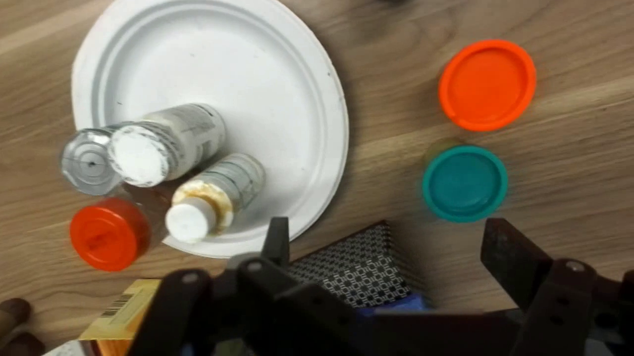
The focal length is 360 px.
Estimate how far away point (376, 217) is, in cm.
30.1
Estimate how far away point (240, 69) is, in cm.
27.6
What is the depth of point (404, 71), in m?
0.261
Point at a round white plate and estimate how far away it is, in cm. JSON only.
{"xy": [228, 53], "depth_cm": 27.3}
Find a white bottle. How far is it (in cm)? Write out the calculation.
Pixel: (214, 196)
Endpoints: (199, 174), (231, 223)
Size in pixels = √((231 − 199)² + (223 − 174)²) = 59 px
True size ≈ 3.8 cm
Distance from the camera = focal length × true size ÷ size in pixels = 360 × 3.8 ÷ 59 = 23.2 cm
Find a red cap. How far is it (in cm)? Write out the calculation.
Pixel: (111, 231)
Endpoints: (80, 255), (139, 211)
Size in pixels = √((139 − 80)² + (255 − 211)²) = 74 px
True size ≈ 4.6 cm
Distance from the camera = focal length × true size ÷ size in pixels = 360 × 4.6 ÷ 74 = 22.4 cm
